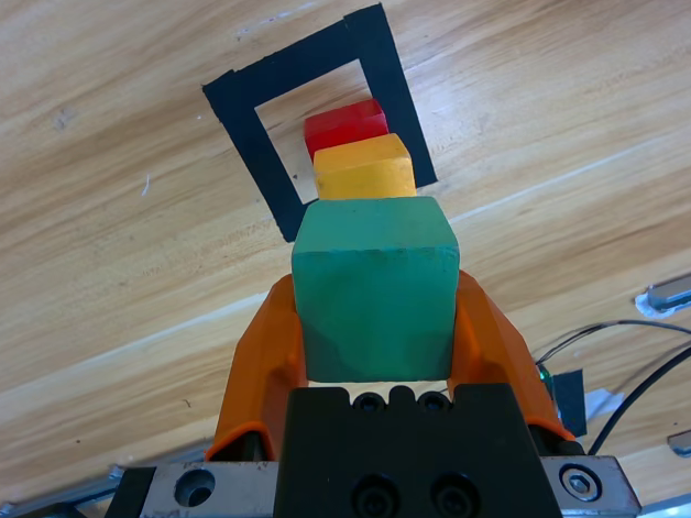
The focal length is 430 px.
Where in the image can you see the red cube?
(344,125)

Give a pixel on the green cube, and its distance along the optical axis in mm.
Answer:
(374, 293), 115 mm

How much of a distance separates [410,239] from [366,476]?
0.06m

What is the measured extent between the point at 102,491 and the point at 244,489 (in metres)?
0.39

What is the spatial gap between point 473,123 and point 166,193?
185mm

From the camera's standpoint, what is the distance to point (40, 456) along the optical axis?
0.37 metres

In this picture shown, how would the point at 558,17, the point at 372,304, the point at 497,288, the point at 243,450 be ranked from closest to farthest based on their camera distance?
the point at 243,450 → the point at 372,304 → the point at 558,17 → the point at 497,288

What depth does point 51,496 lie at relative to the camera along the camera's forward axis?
0.39 meters

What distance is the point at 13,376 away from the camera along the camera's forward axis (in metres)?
0.32

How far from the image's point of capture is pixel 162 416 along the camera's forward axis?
1.154 ft

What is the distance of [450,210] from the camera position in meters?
0.28

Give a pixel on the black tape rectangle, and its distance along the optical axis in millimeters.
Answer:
[243,100], 236 millimeters

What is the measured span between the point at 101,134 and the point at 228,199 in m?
0.08

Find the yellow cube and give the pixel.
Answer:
[363,168]

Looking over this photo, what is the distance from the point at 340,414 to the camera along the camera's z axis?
76 mm

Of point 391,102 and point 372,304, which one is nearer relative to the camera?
point 372,304

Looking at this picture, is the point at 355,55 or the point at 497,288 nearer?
the point at 355,55

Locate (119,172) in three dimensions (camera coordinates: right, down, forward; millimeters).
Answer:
(-132, -51, 251)

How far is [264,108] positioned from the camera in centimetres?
23.9

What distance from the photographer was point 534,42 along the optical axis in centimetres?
22.9

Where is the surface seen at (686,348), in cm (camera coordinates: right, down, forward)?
(27.8, 7.3, 34.9)
